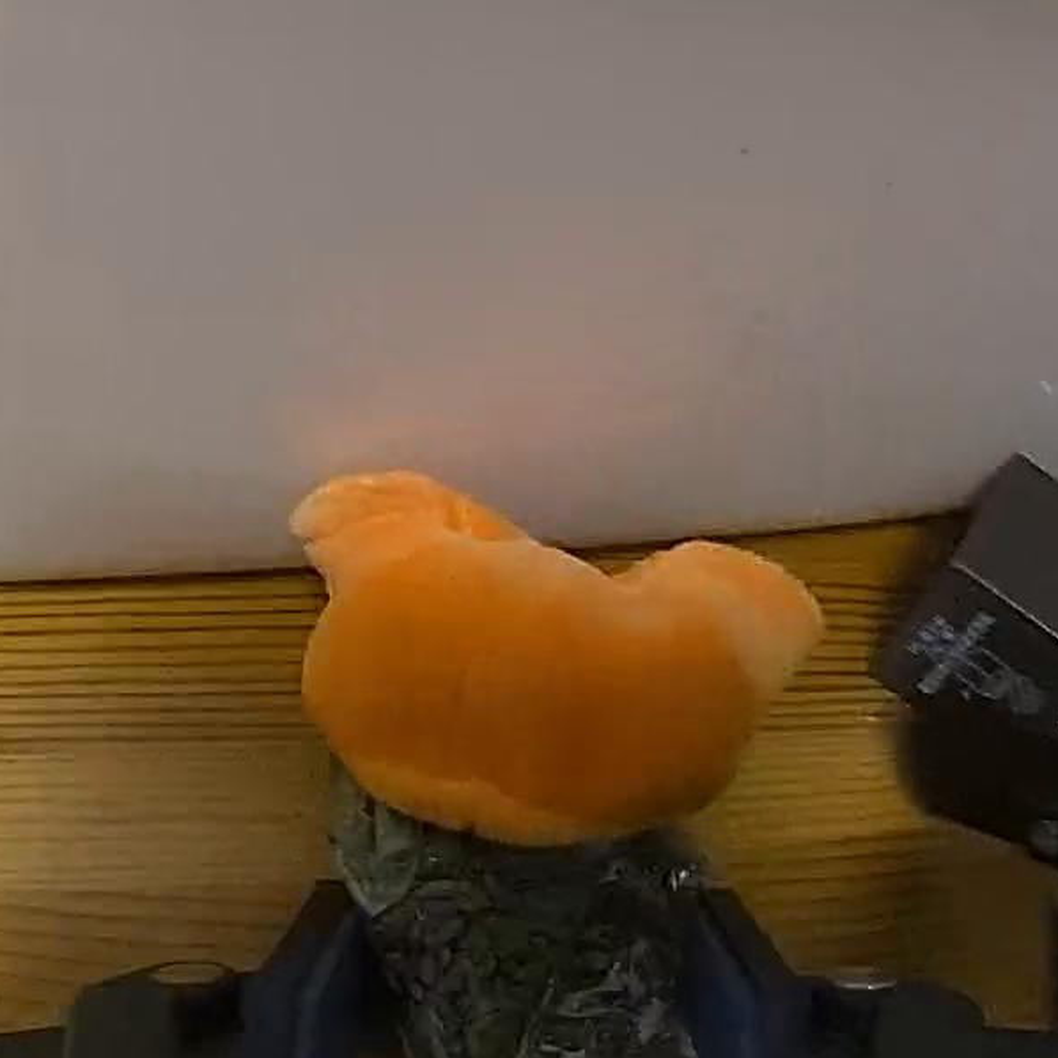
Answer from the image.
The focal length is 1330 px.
If the beige plastic bin at x=543, y=32 and the orange toy at x=504, y=688 were moved into a crowded drawer, which would need the smaller clear patch, the orange toy at x=504, y=688 or the beige plastic bin at x=543, y=32?
(A) the orange toy
(B) the beige plastic bin
(A)

If only a small saucer is free to put one down on, which would fit on it more easily, the orange toy at x=504, y=688 or the beige plastic bin at x=543, y=32?
(A) the beige plastic bin
(B) the orange toy
(B)

